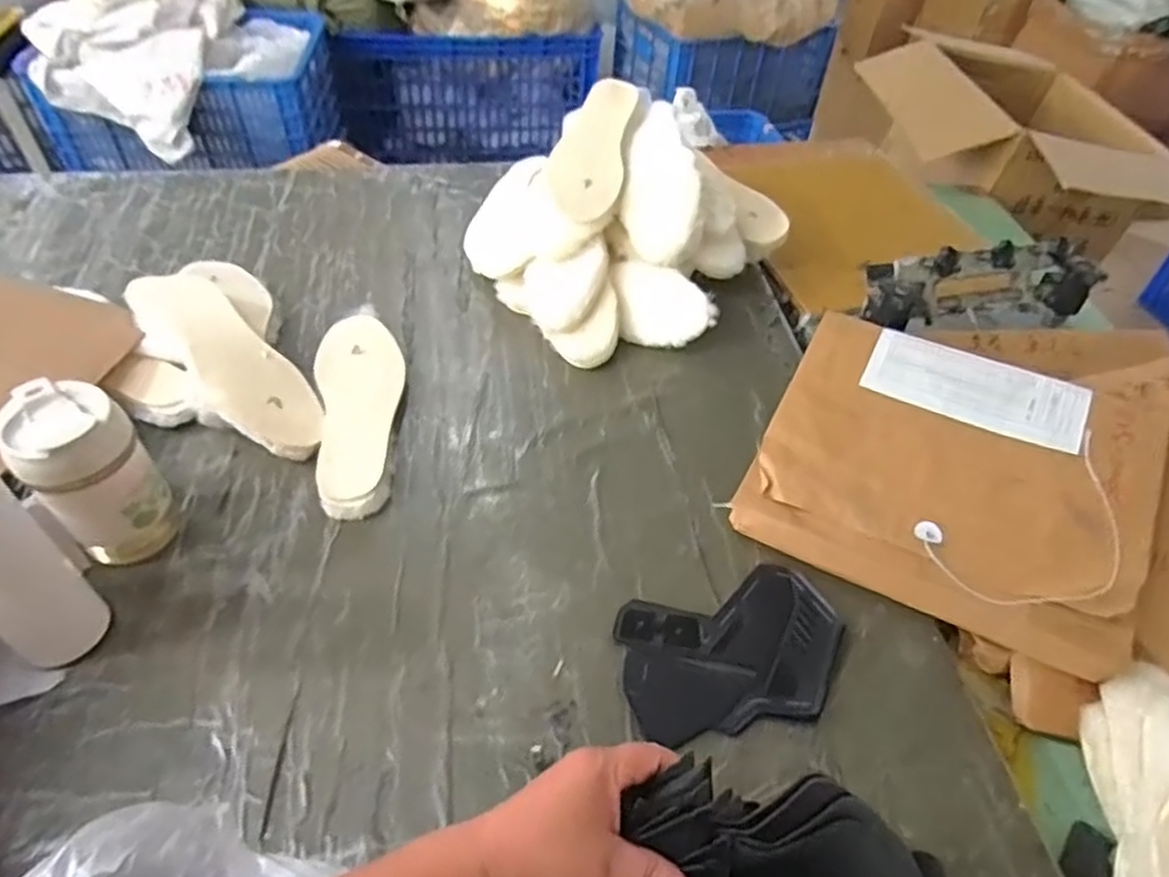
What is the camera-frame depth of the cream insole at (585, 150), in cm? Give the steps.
Opposite edges: (613, 79), (573, 221)
Actual span across the view ≈ 17.9 cm
Span in pixels = √((613 − 573)² + (221 − 79)²) = 148 px
Focal length ≈ 740 px
Depth = focal length × actual span / span in pixels = 740 × 17.9 / 148 = 89.5 cm
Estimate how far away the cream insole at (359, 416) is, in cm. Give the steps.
Opposite edges: (359, 313), (359, 520)
Actual span across the view ≈ 21.5 cm
Span in pixels = 520 − 313 = 207 px
Depth = focal length × actual span / span in pixels = 740 × 21.5 / 207 = 76.9 cm
